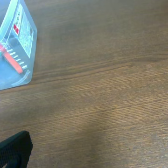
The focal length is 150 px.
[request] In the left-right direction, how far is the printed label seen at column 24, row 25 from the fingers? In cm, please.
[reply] 14.4 cm left
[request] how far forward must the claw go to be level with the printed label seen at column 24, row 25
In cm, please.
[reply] Approximately 21.8 cm
